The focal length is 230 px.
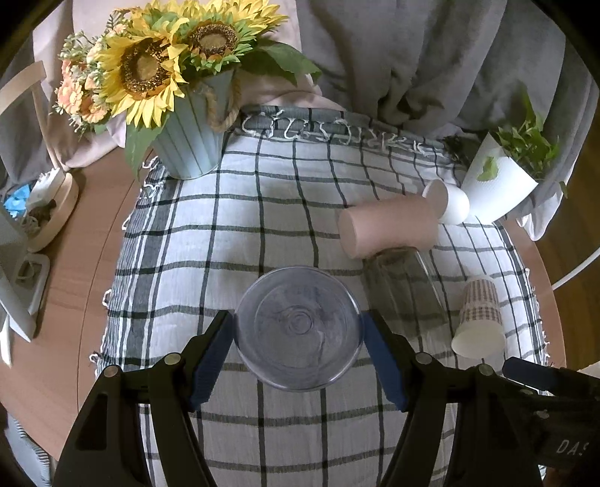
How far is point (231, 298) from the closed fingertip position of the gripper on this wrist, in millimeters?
116

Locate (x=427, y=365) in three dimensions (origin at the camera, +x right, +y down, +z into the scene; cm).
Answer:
(4.8, 4.1, 6.7)

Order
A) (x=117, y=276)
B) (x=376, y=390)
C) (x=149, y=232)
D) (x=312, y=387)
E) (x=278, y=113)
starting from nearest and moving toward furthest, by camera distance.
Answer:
(x=312, y=387) < (x=376, y=390) < (x=117, y=276) < (x=149, y=232) < (x=278, y=113)

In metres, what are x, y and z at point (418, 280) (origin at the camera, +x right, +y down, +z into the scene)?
(0.122, 0.027, 0.208)

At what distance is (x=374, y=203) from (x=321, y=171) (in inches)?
5.25

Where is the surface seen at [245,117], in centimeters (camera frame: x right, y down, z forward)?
(-9.3, -24.6, 35.2)

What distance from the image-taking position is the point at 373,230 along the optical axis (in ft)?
0.740

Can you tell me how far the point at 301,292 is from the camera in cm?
11.2

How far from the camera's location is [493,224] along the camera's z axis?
13.95 inches

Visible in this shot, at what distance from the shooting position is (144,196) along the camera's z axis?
0.927 feet

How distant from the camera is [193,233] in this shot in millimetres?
259

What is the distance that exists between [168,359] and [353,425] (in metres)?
0.193

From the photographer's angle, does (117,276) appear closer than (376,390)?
No

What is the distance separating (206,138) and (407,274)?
11.44 inches

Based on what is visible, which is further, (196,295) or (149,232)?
(149,232)

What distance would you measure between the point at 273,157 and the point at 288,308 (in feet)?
0.995

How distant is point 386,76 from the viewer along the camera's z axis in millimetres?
285

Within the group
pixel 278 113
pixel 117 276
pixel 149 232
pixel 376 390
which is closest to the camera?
pixel 376 390

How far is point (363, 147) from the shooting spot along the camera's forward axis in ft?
1.280

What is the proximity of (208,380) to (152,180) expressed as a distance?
34.1 centimetres

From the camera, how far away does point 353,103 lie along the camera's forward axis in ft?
1.228

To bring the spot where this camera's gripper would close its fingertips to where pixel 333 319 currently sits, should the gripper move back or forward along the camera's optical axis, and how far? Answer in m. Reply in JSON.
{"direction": "back", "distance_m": 0.022}

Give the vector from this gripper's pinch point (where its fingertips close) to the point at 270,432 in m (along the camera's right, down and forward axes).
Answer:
(-0.024, 0.129, 0.033)

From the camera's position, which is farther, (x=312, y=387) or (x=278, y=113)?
(x=278, y=113)

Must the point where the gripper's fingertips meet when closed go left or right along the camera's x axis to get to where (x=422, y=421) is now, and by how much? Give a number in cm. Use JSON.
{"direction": "right", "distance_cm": 3.6}

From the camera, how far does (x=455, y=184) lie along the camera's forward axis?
1.288ft

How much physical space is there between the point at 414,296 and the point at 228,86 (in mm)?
315
